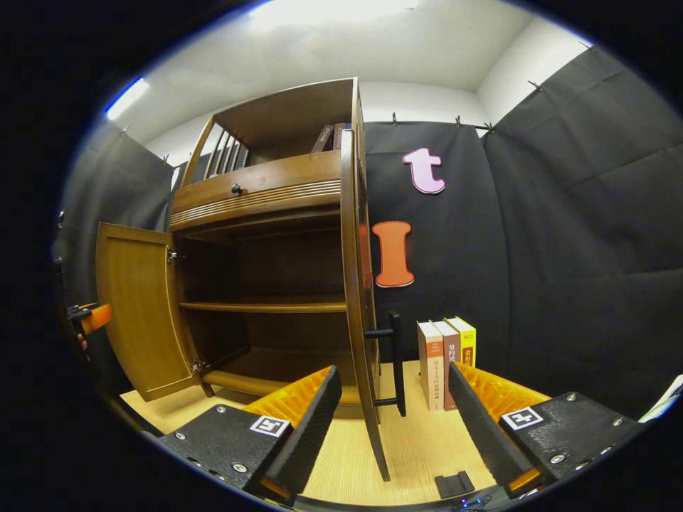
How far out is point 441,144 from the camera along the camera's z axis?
41.56 inches

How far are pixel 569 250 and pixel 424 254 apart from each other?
65.1 centimetres

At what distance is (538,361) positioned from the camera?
0.60 m

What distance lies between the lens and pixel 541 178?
64.7 cm

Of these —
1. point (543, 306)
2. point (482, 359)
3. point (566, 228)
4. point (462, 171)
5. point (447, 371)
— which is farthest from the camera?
point (462, 171)

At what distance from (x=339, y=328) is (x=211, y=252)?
0.64 m

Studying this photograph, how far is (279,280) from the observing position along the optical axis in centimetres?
94.1

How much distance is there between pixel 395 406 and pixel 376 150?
1.31 meters

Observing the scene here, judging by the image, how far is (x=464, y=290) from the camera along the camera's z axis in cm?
92.7

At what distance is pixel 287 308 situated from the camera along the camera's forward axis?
20.70 inches

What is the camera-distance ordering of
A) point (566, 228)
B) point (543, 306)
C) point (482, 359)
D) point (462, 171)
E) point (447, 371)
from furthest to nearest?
point (462, 171) → point (482, 359) → point (543, 306) → point (566, 228) → point (447, 371)

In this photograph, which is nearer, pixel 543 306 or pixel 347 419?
pixel 347 419

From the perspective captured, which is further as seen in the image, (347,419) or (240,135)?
(240,135)

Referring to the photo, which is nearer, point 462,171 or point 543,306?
point 543,306

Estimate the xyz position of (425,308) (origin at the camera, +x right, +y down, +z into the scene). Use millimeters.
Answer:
(375, 277, 959)

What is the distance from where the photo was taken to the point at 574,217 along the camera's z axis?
0.49 metres

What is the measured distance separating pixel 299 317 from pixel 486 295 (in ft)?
2.83

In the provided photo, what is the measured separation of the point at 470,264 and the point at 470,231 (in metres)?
0.18

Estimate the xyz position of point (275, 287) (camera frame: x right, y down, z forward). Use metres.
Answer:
(-0.286, 0.150, 0.941)

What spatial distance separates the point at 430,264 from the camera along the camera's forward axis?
0.98 m

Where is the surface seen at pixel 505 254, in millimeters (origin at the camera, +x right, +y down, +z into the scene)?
(785, -11, 890)

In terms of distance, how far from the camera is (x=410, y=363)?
2.910 feet

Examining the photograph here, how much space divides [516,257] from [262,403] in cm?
115.2
